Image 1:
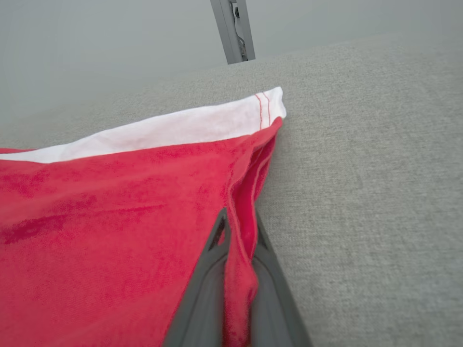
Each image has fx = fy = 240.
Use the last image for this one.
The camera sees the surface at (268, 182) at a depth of 14.0 cm.
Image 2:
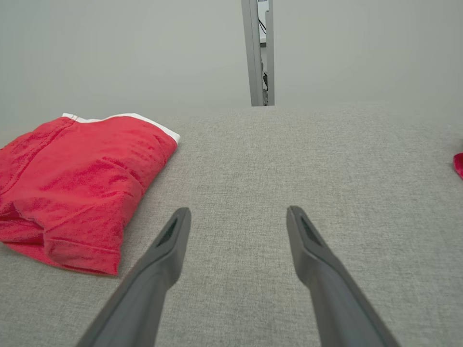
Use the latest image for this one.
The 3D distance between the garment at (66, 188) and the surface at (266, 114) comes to 27.1 cm.
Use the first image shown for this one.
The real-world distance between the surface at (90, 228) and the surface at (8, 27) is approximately 69.7 cm.
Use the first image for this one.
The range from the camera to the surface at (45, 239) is 13.4 cm.
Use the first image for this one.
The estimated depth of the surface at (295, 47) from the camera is 55.1 cm.
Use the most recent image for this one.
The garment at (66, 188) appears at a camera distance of 18.0 cm.
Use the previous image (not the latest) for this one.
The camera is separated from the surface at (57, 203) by 14.7 cm.
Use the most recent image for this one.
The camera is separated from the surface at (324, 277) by 7.0 cm.
